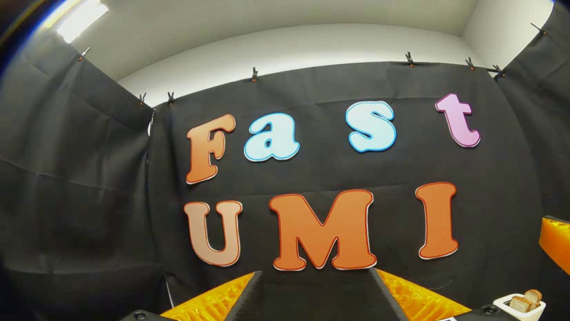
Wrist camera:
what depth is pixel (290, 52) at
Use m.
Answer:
Depth: 2.137 m.
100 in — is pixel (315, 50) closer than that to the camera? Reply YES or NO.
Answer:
YES
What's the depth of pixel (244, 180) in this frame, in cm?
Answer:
Pixel (244, 180) sits about 88.0 cm away.
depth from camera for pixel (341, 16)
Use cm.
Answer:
Somewhere near 206.6 cm.
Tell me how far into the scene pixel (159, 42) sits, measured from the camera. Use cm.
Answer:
It's about 200.5 cm away.
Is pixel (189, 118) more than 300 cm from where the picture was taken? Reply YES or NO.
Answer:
NO
